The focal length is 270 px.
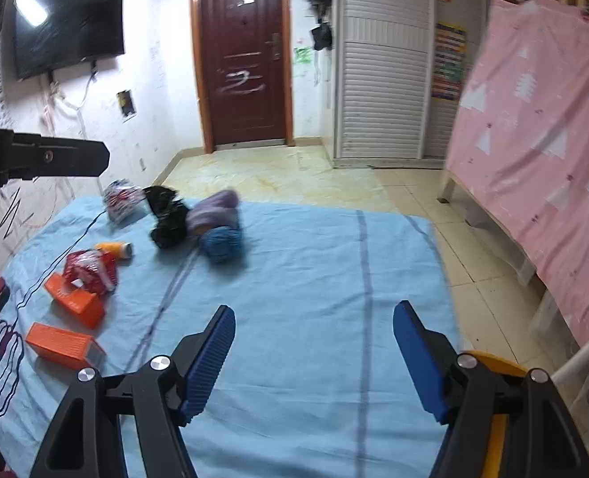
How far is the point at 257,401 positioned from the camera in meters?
0.148

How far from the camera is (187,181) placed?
2.118 metres

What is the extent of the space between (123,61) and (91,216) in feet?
5.836

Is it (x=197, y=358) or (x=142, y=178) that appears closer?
(x=197, y=358)

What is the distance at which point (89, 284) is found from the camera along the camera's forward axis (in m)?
0.200

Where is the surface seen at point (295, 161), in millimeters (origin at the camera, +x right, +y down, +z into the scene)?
(7, -678, 2310)

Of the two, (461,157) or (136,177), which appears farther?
(136,177)

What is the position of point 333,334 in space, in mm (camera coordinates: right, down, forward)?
(28, 69, 186)

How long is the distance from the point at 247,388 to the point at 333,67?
2.062m

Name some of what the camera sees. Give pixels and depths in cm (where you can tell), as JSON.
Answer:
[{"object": "yellow bin", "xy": [494, 434]}, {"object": "small orange bottle", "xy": [117, 248], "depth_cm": 25.1}]

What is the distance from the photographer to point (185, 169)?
7.602 ft

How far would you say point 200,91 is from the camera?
2.198 meters

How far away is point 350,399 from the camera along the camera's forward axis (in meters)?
0.147

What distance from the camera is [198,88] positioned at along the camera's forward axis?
2174 millimetres

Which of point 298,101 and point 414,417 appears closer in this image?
point 414,417

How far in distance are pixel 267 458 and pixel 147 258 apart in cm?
22.3

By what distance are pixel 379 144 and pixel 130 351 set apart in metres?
2.214

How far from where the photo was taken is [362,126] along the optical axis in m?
1.944
